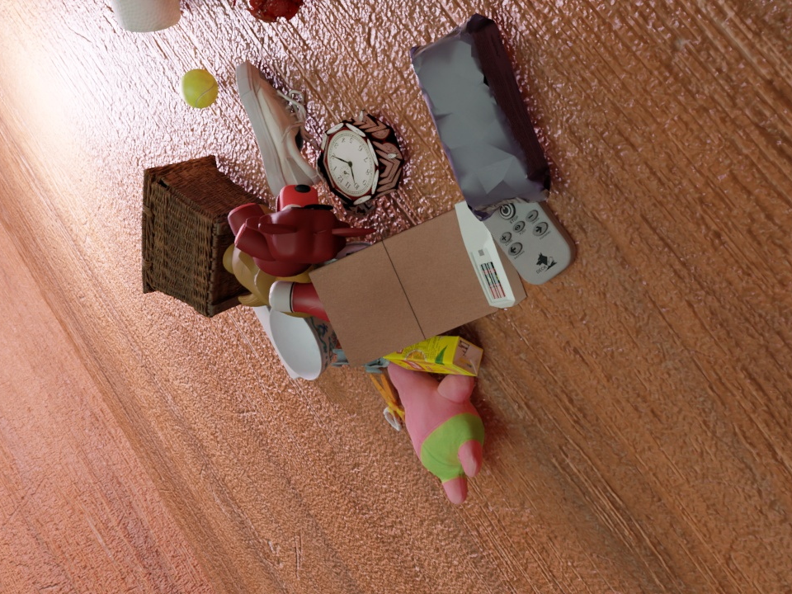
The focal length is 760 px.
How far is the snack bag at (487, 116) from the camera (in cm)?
80.9
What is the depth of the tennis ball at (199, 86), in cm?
127.4
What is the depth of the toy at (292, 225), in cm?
102.7
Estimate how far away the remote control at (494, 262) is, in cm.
92.9
